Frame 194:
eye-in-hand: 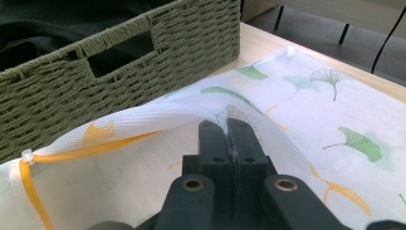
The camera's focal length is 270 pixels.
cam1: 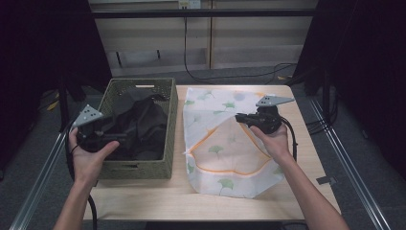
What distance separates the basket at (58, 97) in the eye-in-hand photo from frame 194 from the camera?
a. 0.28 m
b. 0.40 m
a
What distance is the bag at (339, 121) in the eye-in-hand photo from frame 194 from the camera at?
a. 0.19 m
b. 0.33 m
b
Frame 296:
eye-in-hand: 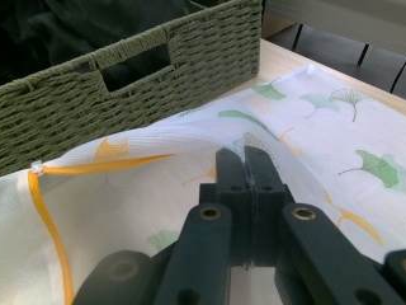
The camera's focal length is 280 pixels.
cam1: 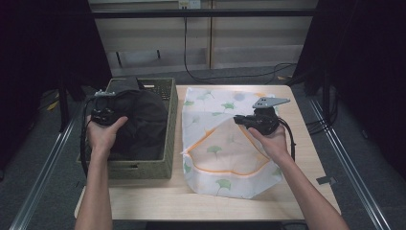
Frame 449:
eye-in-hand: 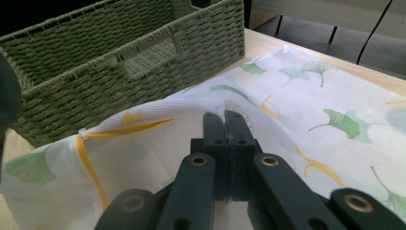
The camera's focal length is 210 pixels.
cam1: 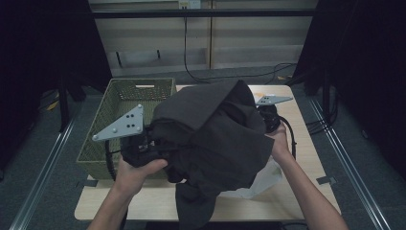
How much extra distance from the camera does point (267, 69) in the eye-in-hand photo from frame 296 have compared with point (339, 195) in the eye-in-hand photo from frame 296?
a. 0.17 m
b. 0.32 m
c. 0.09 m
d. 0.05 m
a
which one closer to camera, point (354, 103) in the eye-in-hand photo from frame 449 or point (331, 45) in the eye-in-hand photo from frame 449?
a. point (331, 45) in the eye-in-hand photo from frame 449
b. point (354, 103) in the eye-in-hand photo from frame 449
b
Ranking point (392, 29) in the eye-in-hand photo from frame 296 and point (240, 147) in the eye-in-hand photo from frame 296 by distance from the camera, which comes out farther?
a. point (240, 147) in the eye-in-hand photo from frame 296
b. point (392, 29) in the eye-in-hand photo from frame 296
b
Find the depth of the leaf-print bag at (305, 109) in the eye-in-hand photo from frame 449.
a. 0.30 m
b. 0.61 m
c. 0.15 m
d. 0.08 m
a
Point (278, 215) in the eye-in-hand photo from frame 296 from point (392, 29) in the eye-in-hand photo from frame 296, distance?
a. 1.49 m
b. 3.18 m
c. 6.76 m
a
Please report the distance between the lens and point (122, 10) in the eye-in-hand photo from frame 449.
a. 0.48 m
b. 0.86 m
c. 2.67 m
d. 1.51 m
a
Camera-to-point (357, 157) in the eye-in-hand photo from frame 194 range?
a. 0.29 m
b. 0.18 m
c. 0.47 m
a
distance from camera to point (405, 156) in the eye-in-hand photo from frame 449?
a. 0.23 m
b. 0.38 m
a
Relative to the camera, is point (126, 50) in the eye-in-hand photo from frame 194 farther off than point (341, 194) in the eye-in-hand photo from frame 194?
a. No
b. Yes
b
